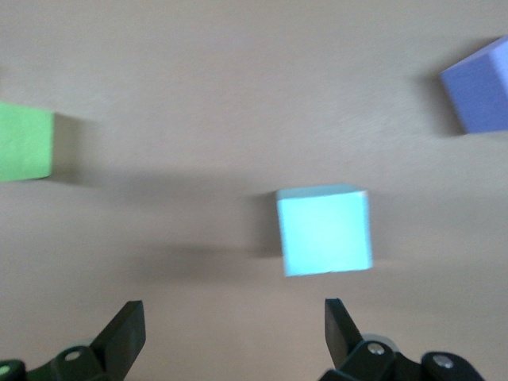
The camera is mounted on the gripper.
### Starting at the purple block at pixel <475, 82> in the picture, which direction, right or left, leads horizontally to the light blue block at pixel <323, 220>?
left

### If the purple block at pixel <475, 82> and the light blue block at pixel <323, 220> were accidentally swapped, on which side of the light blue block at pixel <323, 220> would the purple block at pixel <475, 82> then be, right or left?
left

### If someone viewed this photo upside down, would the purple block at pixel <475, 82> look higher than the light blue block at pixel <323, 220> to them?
no

